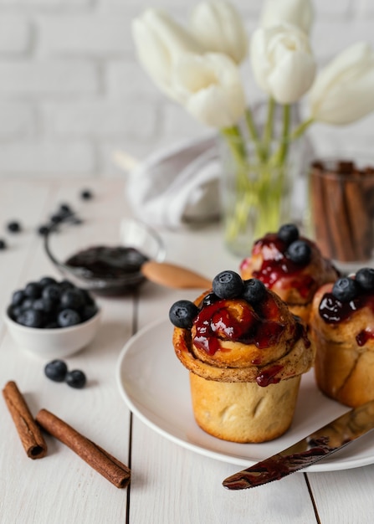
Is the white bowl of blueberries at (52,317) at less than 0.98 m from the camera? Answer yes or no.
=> yes
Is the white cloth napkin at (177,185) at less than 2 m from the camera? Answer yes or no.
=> yes
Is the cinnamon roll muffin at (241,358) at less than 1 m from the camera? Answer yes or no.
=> yes
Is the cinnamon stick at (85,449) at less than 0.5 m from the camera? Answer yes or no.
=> no
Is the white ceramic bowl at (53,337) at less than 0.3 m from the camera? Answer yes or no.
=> no
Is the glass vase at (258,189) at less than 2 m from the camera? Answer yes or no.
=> yes
